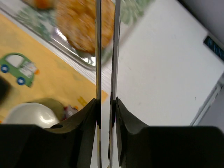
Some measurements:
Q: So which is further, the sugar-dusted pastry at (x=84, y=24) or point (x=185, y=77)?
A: point (x=185, y=77)
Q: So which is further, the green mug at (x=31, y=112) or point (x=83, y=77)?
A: point (x=83, y=77)
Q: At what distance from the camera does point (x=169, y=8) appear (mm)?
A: approx. 372 millimeters
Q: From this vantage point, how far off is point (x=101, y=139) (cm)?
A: approx. 35.1 centimeters
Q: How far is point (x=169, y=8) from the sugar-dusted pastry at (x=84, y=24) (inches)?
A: approx. 10.2 inches
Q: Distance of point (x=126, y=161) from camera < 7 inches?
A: yes
